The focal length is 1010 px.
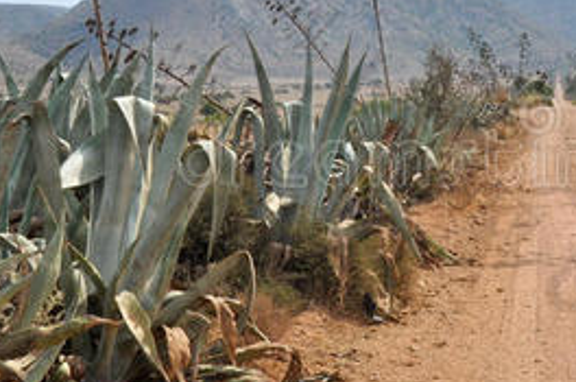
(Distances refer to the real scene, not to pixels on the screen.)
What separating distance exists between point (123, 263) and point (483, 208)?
26.9 feet

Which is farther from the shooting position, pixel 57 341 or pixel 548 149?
pixel 548 149

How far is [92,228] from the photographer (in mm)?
3980

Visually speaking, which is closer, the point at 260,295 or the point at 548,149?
the point at 260,295

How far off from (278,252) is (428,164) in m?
4.97

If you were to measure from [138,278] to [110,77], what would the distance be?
1.70 metres

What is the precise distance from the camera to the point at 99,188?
4.34 metres

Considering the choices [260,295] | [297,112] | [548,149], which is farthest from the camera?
[548,149]

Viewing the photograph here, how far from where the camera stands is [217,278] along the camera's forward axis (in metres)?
4.11

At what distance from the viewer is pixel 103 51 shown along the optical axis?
8450 millimetres

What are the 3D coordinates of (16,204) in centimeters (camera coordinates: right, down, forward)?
(-120, 5, 477)

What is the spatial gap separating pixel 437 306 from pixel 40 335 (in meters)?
3.94

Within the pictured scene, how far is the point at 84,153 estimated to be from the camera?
4.11 metres

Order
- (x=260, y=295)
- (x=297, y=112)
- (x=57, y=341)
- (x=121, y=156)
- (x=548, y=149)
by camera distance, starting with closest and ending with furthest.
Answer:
(x=57, y=341) < (x=121, y=156) < (x=260, y=295) < (x=297, y=112) < (x=548, y=149)

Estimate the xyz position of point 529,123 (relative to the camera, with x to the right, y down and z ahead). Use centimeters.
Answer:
(751, -210, 3086)

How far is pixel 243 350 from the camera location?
14.2ft

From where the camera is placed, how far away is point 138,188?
13.4 feet

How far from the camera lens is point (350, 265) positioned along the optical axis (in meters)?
6.66

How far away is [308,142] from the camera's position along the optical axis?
667cm

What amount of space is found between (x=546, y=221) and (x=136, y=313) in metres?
7.48

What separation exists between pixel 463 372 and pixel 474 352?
390mm

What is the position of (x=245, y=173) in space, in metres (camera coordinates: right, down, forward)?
(-0.28, -0.12, 6.90)

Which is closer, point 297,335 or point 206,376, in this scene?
point 206,376
